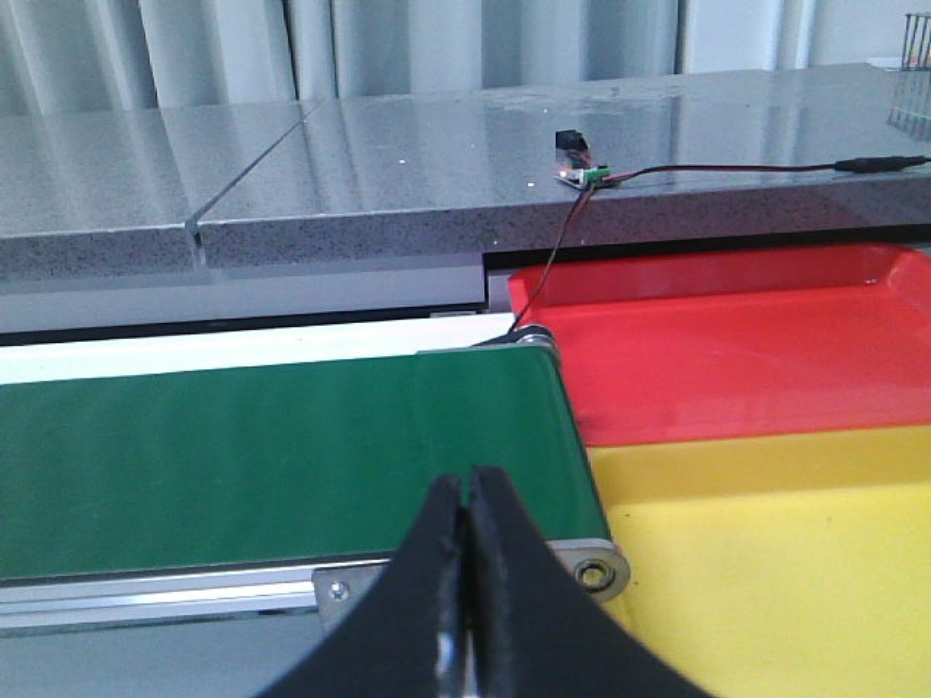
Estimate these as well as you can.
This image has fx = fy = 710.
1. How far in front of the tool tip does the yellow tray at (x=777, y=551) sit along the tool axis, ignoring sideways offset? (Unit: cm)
18.7
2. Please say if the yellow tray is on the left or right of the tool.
right
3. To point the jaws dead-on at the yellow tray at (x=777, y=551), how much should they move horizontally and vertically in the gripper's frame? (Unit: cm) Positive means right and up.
(14.5, -14.6)
